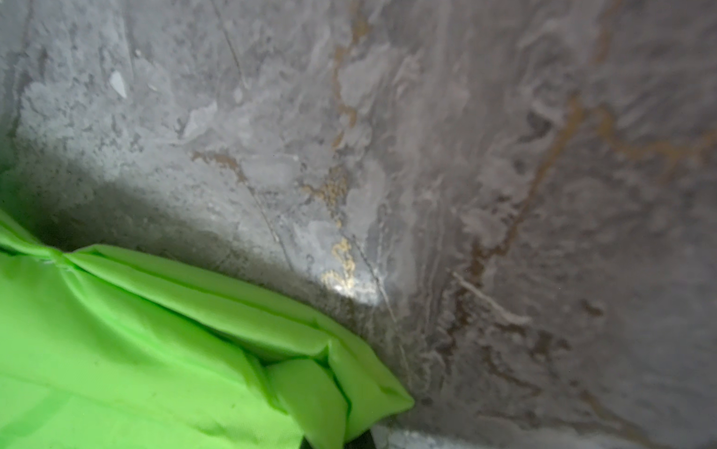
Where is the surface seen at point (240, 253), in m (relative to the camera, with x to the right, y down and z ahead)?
(-0.034, 0.008, 0.089)

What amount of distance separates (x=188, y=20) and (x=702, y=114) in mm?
92

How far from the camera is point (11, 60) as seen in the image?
3.73 inches

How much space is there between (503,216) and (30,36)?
0.436 ft

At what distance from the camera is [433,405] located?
0.275ft

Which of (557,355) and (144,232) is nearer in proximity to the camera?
(557,355)

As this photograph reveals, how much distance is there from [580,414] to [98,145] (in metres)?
0.145

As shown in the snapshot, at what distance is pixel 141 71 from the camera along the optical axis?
7.8 cm

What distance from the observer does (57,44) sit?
0.281 ft

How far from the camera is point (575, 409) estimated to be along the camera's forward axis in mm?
69

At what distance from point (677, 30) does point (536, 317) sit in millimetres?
47

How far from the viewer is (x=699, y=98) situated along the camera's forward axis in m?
0.046

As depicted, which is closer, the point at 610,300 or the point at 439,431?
the point at 610,300

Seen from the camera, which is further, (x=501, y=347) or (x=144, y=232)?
(x=144, y=232)

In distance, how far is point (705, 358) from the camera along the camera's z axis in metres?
0.057

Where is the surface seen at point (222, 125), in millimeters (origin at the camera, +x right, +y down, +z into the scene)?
(-33, -22, 76)

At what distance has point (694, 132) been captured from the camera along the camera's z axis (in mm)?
48

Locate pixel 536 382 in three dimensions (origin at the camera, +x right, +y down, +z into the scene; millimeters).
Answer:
(40, 33, 70)

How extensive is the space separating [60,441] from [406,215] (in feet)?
0.533

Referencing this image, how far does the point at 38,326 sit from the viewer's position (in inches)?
3.79

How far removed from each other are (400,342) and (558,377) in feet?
0.113
